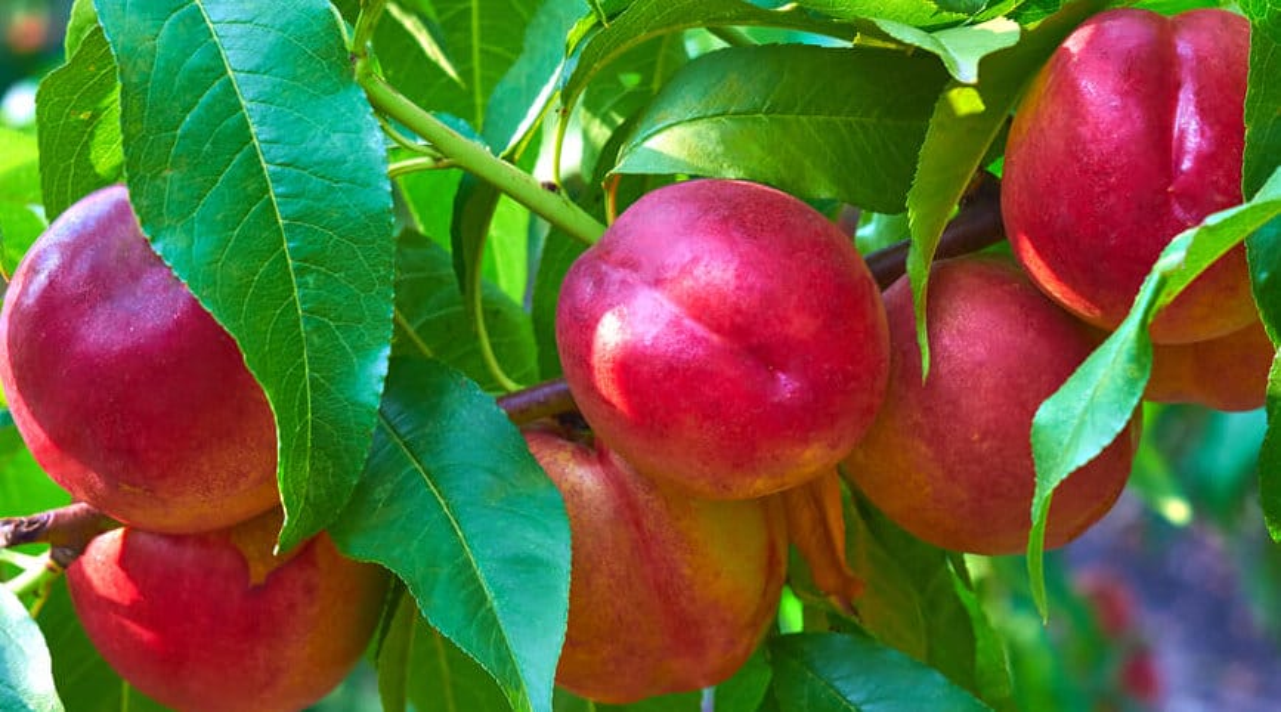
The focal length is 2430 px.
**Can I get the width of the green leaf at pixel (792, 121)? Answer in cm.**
3.0

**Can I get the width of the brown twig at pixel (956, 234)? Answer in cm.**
0.7

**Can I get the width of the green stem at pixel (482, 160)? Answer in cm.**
0.5

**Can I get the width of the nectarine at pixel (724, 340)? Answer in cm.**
6.4

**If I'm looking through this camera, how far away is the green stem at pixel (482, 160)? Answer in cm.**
50.9

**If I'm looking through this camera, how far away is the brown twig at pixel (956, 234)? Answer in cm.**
51.6

